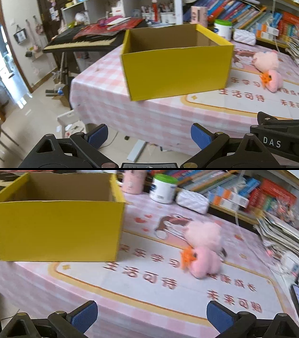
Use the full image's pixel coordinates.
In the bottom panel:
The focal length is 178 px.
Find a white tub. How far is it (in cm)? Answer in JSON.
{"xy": [163, 189], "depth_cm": 62.5}
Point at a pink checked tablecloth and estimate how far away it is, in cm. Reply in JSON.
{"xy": [133, 309], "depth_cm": 26.1}
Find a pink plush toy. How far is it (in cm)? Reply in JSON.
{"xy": [202, 252], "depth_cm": 34.4}
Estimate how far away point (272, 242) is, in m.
0.539
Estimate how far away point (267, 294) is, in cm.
36.7
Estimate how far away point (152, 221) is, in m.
0.513
